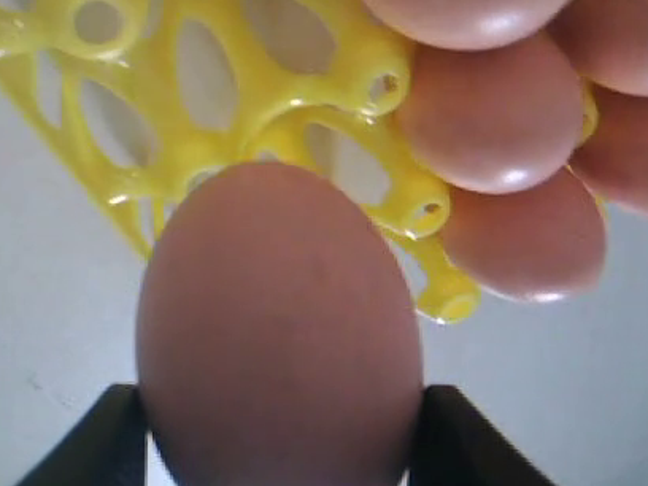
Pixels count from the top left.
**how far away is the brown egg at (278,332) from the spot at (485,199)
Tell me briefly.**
Straight line: 131mm.

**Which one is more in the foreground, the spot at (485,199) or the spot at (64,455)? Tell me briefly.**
Going with the spot at (64,455).

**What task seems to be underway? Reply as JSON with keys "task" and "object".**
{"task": "moving an egg to or from a tray", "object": "brown egg"}

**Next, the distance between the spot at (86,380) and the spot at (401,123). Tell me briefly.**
About 154mm, straight-line.

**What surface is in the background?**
The background is a plain, pale grey or white surface.

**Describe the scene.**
A brown egg is held between two dark gripper fingers at the bottom of the view. Behind it is a yellow plastic egg tray with openings, and more brown eggs are grouped at the upper right. The surface underneath is pale and plain.

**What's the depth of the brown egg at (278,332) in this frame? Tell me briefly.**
Close to 102mm.

